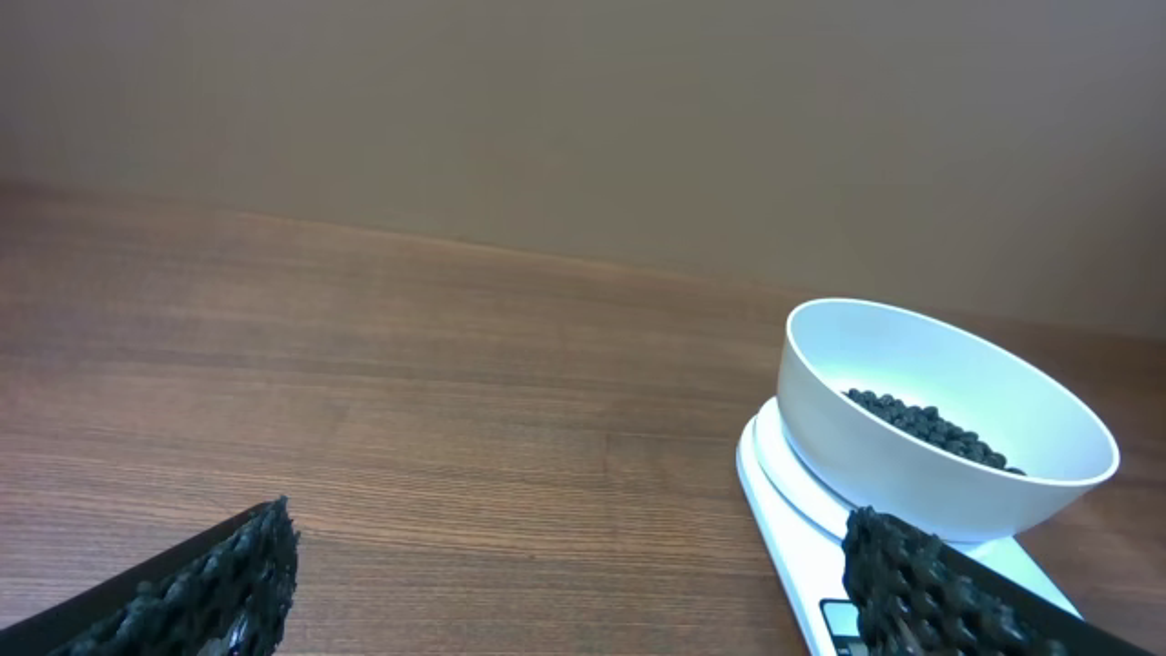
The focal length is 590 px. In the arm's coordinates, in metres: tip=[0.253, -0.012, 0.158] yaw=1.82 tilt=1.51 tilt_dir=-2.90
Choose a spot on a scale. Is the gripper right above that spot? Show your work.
Scale: at (798, 511)
Spot straight below the gripper: below the picture
Error right in the picture ≈ 0.141 m
Error up in the picture ≈ 0.161 m
Picture right, in the arm's axes = (cos(yaw), sin(yaw)) = (cos(1.82), sin(1.82)) = (-0.247, 0.969)
Picture up, in the arm's axes = (-sin(yaw), cos(yaw)) = (-0.969, -0.247)
Move = error right * picture right + error up * picture up = 0.141 * (-0.247, 0.969) + 0.161 * (-0.969, -0.247) = (-0.191, 0.097) m
Target = tip + move = (0.253, -0.012) + (-0.191, 0.097) = (0.062, 0.085) m
Length of the move = sqrt((-0.191)^2 + 0.097^2) = 0.214 m
Lined up (within 0.02 m)? 0.214 >= 0.02, so no
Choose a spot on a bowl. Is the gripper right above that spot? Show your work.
Bowl: at (864, 345)
Spot straight below the gripper: below the picture
Error right in the picture ≈ 0.203 m
Error up in the picture ≈ 0.271 m
Picture right, in the arm's axes = (cos(yaw), sin(yaw)) = (cos(1.82), sin(1.82)) = (-0.247, 0.969)
Picture up, in the arm's axes = (-sin(yaw), cos(yaw)) = (-0.969, -0.247)
Move = error right * picture right + error up * picture up = 0.203 * (-0.247, 0.969) + 0.271 * (-0.969, -0.247) = (-0.313, 0.130) m
Target = tip + move = (0.253, -0.012) + (-0.313, 0.130) = (-0.060, 0.118) m
Length of the move = sqrt((-0.313)^2 + 0.130^2) = 0.339 m
Lined up (within 0.02 m)? 0.339 >= 0.02, so no
